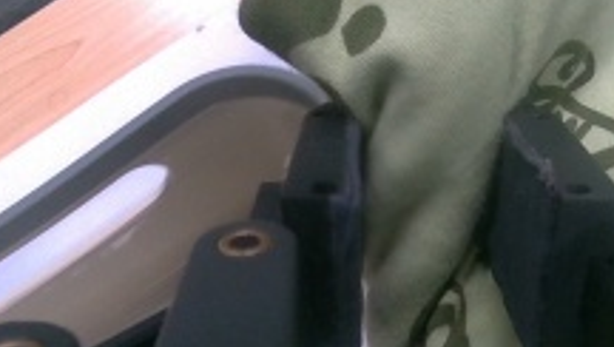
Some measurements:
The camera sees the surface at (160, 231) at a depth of twenty-three centimetres.
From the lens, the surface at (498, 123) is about nine centimetres away.
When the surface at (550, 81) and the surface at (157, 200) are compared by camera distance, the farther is the surface at (157, 200).
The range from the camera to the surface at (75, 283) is twenty-three centimetres.
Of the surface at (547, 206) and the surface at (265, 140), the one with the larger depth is the surface at (265, 140).
